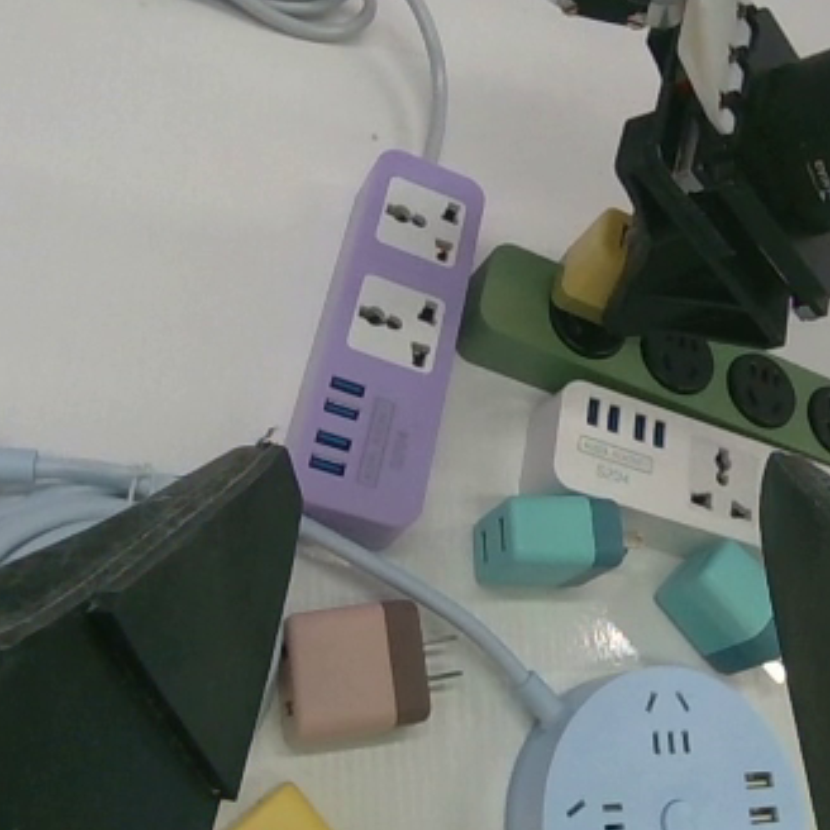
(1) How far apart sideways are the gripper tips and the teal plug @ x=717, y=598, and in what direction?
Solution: 6.5 centimeters to the right
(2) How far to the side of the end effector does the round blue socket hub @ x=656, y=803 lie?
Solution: 3.9 centimeters to the right
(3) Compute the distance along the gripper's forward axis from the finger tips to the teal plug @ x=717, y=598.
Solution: 8.8 centimeters
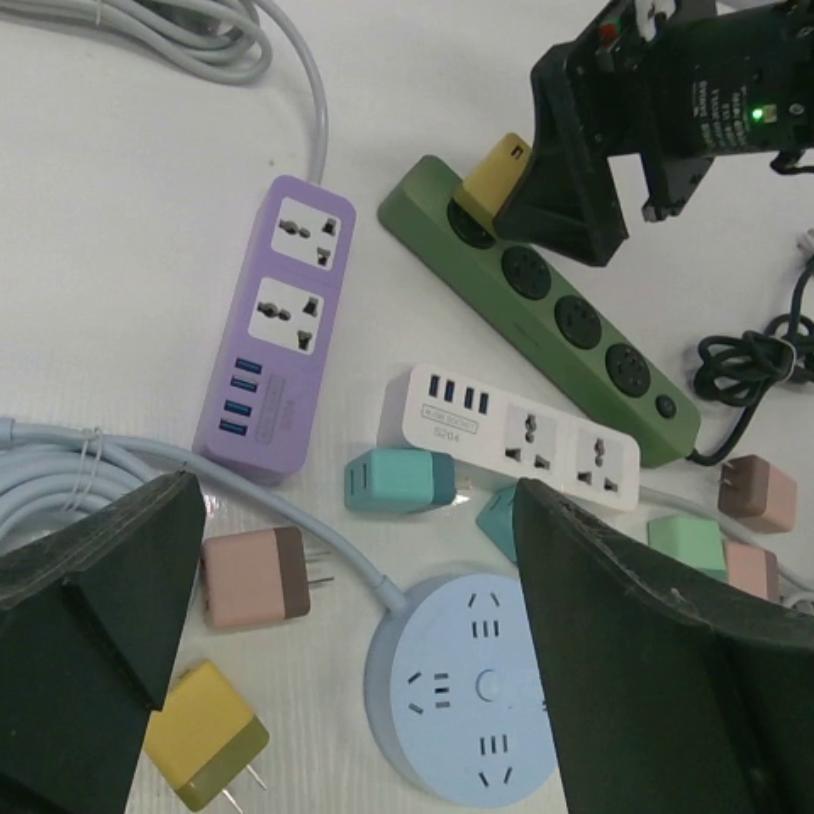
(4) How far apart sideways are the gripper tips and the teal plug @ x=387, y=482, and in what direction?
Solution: 0.8 centimeters to the right
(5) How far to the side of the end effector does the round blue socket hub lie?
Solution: 4.2 centimeters to the right
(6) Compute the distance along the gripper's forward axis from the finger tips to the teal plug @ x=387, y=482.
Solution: 9.2 centimeters
